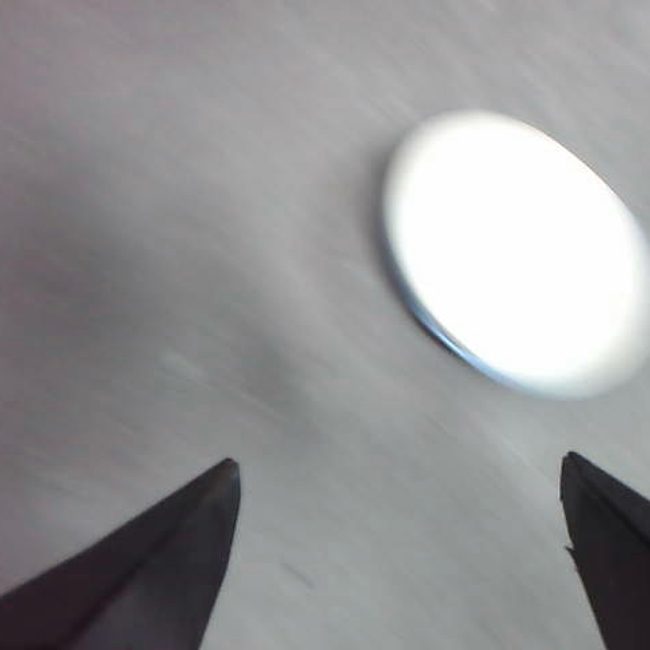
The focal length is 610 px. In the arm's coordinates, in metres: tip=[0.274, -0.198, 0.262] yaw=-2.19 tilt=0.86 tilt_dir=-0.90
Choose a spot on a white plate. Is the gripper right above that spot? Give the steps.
White plate: pixel (523, 251)
Spot straight below the gripper: (272, 572)
Offset right in the picture ≈ 0.165 m
Offset up in the picture ≈ 0.225 m
Picture right, in the arm's axes = (cos(yaw), sin(yaw)) = (cos(-2.19), sin(-2.19)) = (-0.580, -0.814)
Picture up, in the arm's axes = (-sin(yaw), cos(yaw)) = (0.814, -0.580)
Move = offset right × picture right + offset up × picture up = 0.165 × (-0.580, -0.814) + 0.225 × (0.814, -0.580) = (0.087, -0.265) m
Goal = tip + move = (0.274, -0.198) + (0.087, -0.265) = (0.361, -0.463) m
Distance to move = √(0.087² + (-0.265)²) = 0.279 m
Lined up (within 0.02 m)? 0.279 ≥ 0.02, so no
